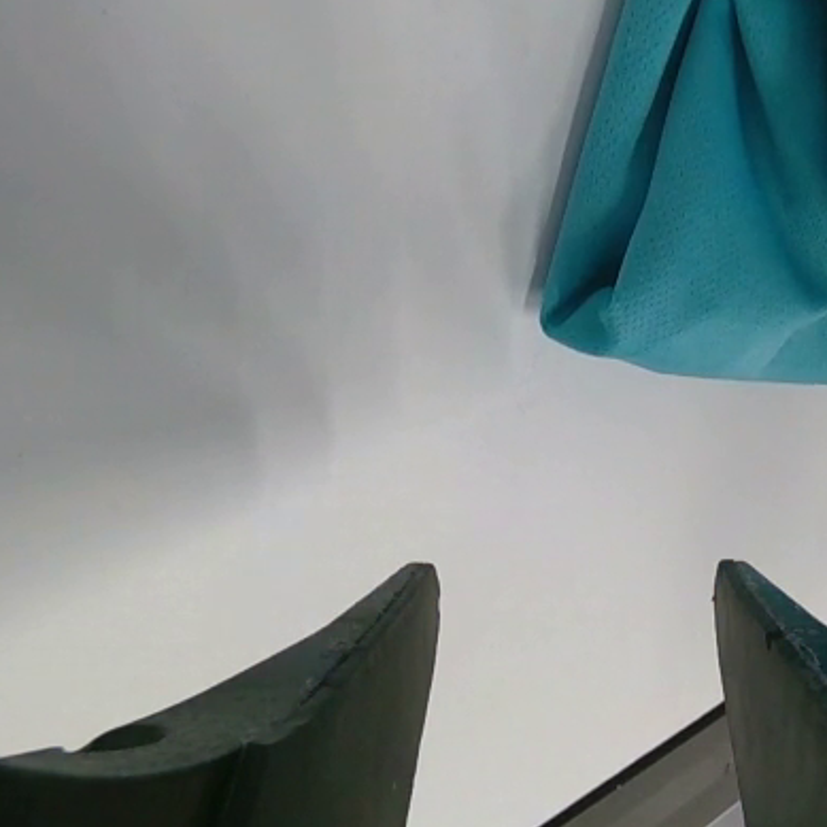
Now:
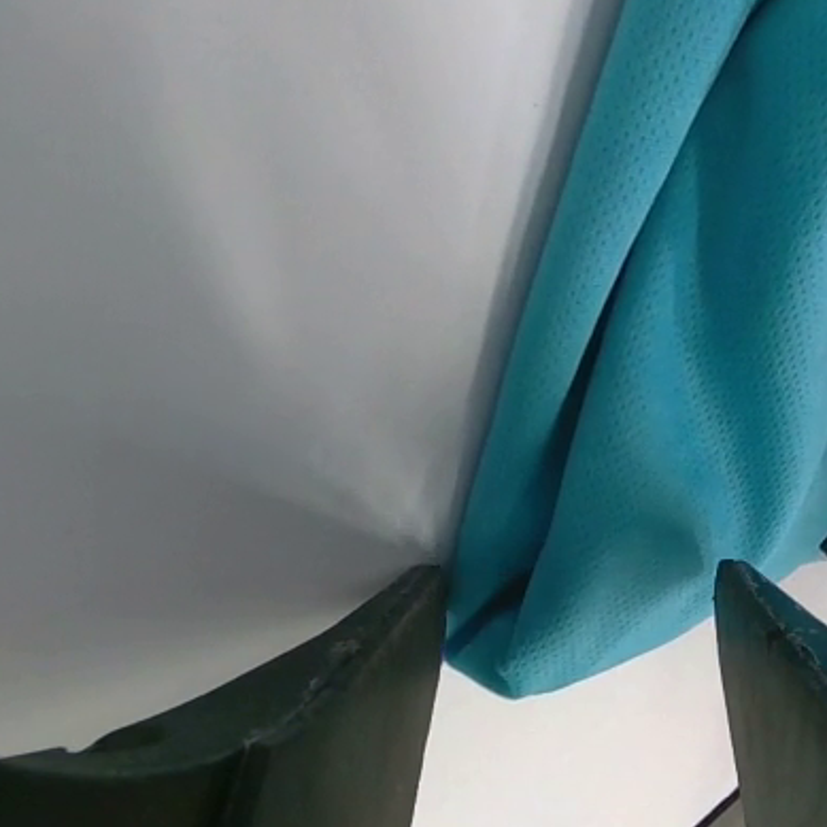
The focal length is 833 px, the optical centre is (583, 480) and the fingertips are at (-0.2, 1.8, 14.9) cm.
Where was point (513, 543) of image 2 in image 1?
[617, 216]
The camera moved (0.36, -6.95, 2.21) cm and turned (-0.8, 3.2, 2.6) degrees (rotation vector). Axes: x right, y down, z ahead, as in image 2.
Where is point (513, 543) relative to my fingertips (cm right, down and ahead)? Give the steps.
Match in image 1: (617, 216)
Lens distortion: small
With the camera's turn undone = (617, 216) rotated by (0.8, -3.2, -2.6) degrees = (558, 203)
Shift in y = 203 - 543 = -340 px
Pixels from centre = 203 - 480 = -277 px
Depth = (focal length · move down - pixels from centre · move ahead) / shift = (833 · (-6.95) - (-277) · 2.21) / (-340) = (-5789.35 - (-612.17)) / (-340) = -5177.18 / (-340) = 15.2 cm
Right of the camera = (x - centre x) · depth / focal length = (513 - 583) · 15.2 / 833 = -1.3 cm
Down from the camera = (y - centre y) · depth / focal length = (543 - 480) · 15.2 / 833 = 1.1 cm
Offset = (right, down, depth) - fingertips = (-1.3, 1.1, 15.2) - (-0.2, 1.8, 14.9) = (-1.1, -0.7, 0.3) cm
Between the fingers? maybe
